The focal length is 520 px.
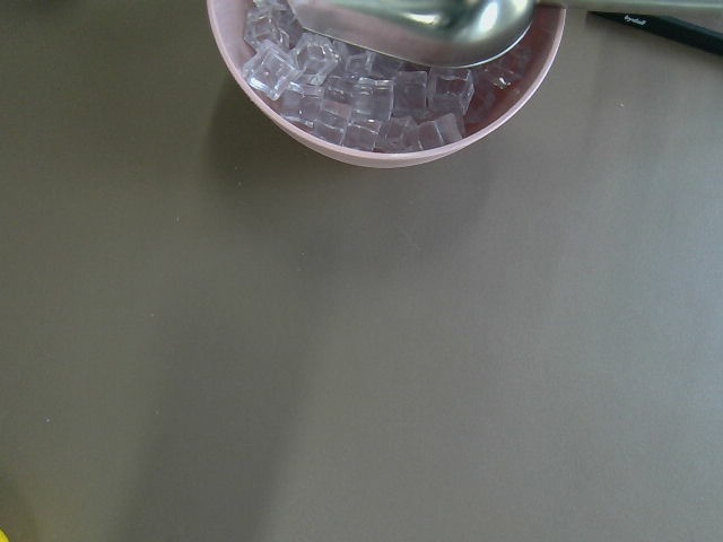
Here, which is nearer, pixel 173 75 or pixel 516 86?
pixel 516 86

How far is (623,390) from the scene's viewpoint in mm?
359

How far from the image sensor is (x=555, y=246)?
0.370 meters

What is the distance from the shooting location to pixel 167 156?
367 mm

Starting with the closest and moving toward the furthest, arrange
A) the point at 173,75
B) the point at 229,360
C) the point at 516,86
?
the point at 516,86, the point at 229,360, the point at 173,75

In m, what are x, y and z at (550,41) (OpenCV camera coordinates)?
(0.105, -0.127, 0.290)

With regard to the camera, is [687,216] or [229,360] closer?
[229,360]

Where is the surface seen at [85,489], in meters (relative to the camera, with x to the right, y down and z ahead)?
(-0.179, 0.142, 0.336)

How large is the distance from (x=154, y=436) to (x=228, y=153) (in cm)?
19.8

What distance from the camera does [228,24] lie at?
0.299m

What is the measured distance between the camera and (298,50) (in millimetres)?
317

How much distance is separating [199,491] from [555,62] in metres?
0.392

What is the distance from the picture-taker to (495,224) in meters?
0.371

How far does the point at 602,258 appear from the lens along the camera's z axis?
1.216ft

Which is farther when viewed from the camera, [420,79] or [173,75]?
[173,75]

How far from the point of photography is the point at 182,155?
1.205 feet

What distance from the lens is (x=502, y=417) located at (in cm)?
35.3

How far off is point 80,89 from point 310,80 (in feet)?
0.580

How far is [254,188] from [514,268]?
19.1cm

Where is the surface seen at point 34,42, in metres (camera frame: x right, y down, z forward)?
(-0.236, -0.163, 0.373)

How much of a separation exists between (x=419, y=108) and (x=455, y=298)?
130 millimetres

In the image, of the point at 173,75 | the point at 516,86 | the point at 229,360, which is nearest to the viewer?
the point at 516,86

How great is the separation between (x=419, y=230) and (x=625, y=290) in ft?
0.495
